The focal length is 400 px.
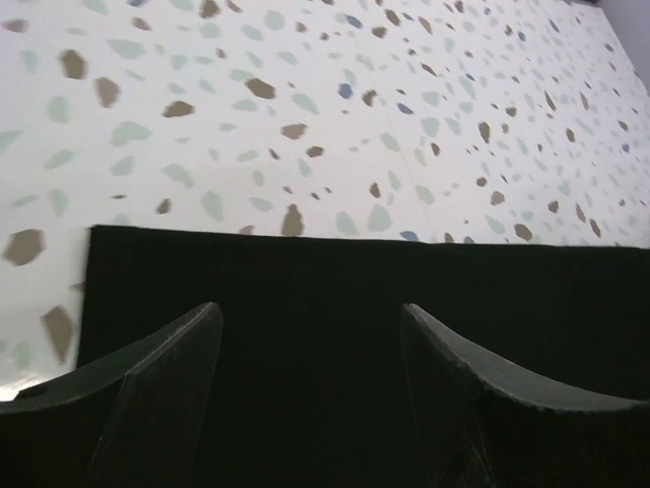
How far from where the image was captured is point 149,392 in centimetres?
8.8

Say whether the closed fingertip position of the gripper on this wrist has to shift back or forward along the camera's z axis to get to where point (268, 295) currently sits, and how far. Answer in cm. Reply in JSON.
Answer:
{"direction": "forward", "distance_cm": 8.1}

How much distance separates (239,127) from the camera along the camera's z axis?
0.260 meters

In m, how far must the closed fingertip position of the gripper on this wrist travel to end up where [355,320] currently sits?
0.104

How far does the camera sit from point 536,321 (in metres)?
0.313

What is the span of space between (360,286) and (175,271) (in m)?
0.112

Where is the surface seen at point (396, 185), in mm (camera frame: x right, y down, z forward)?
(50, -47, 303)

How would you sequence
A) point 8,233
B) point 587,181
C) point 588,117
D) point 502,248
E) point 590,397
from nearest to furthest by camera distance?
point 590,397
point 8,233
point 502,248
point 587,181
point 588,117

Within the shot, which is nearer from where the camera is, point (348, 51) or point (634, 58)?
point (348, 51)

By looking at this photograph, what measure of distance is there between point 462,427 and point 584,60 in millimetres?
604

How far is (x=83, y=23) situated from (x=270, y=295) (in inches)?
7.86

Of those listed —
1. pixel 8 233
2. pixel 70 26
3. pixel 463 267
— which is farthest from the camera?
pixel 463 267

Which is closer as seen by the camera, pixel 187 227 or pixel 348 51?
pixel 187 227

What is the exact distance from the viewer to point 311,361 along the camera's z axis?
227 millimetres

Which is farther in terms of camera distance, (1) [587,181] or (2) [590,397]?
(1) [587,181]

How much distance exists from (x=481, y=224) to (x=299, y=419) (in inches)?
8.48

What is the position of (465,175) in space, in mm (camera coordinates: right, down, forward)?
(116, -62, 341)

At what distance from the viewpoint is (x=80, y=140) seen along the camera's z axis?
0.704 ft

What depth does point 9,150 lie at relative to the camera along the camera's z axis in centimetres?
19.8

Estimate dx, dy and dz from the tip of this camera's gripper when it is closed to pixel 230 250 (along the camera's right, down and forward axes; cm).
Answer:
(-5.0, -2.2, 8.0)

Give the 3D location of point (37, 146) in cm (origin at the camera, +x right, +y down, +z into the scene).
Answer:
(-15.4, -5.2, 20.4)

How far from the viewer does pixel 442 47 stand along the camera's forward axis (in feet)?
1.276

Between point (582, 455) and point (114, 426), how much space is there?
7.7 centimetres

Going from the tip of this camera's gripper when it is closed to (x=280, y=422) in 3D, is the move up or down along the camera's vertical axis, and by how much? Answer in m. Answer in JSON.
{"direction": "down", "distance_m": 0.068}

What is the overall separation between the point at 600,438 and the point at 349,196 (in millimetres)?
242

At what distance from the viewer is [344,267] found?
0.840 feet

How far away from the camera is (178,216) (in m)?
0.224
